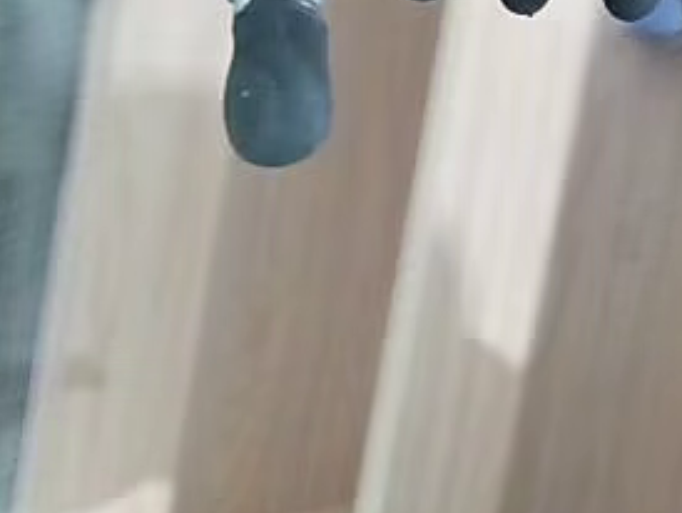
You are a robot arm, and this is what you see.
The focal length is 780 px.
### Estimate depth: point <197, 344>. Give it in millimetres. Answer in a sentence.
The distance from the camera to point <197, 344> is 700 millimetres.

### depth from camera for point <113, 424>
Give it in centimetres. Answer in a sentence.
The estimated depth of point <113, 424> from the camera is 67.8 centimetres.

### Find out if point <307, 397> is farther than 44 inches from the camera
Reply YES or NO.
NO

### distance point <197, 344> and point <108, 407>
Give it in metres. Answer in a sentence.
The 3D distance between point <197, 344> and point <108, 407> comes to 0.081 metres.

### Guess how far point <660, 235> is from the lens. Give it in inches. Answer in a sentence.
From the lens, point <660, 235> is about 16.0 inches away.

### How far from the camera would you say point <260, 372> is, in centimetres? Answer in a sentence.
Relative to the camera, point <260, 372> sits at a depth of 73.7 centimetres.

